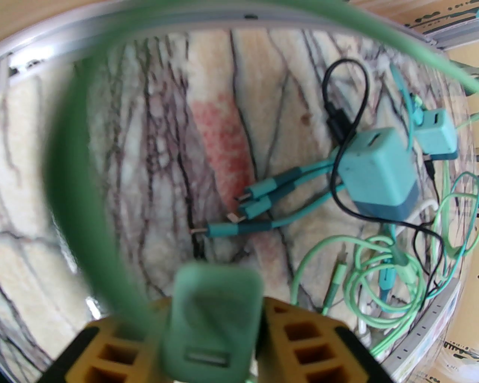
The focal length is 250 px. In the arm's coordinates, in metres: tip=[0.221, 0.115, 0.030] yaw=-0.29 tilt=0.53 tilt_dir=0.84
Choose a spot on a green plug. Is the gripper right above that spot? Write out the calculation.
Green plug: pixel (213, 299)
Going straight down, the gripper lands at: (205, 299)
Offset right in the image ≈ -0.003 m
Offset up in the image ≈ 0.011 m
Image right, in the arm's axes = (cos(yaw), sin(yaw)) = (cos(-0.29), sin(-0.29)) = (0.958, -0.286)
Image up, in the arm's axes = (-sin(yaw), cos(yaw)) = (0.286, 0.958)
Move = offset right × image right + offset up × image up = -0.003 × (0.958, -0.286) + 0.011 × (0.286, 0.958) = (0.000, 0.011) m
Target = tip + move = (0.221, 0.115) + (0.000, 0.011) = (0.221, 0.126) m
Distance to move = √(0.000² + 0.011²) = 0.011 m
Lined up (within 0.02 m)? 0.011 < 0.02, so yes
